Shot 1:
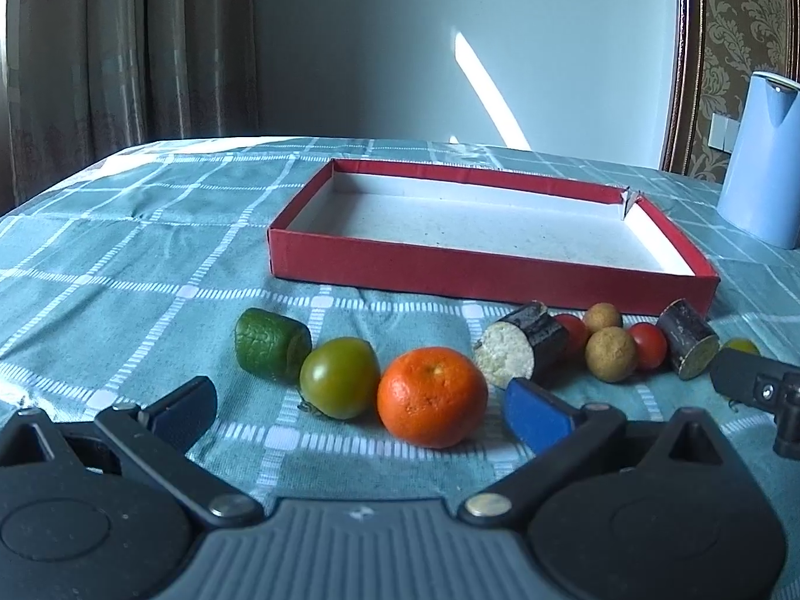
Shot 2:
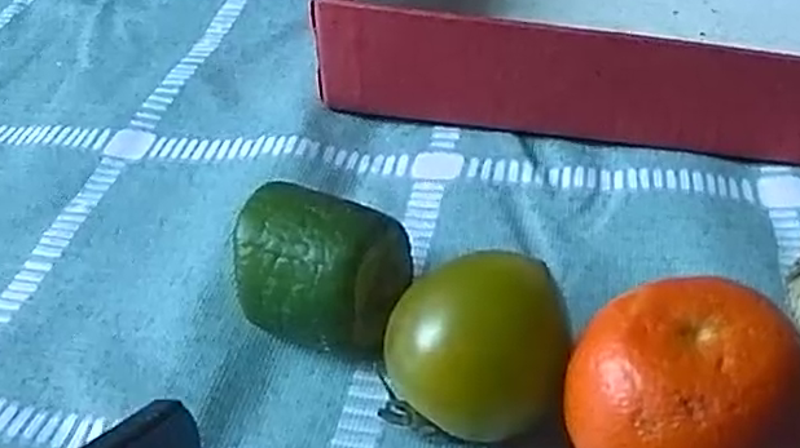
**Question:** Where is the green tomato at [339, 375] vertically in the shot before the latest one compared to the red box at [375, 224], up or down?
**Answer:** Down

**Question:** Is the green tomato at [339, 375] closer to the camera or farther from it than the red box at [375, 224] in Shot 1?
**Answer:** Closer

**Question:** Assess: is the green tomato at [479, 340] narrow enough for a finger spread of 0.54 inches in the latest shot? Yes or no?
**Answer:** No

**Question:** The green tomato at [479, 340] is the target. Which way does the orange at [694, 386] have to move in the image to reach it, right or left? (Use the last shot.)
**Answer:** Left

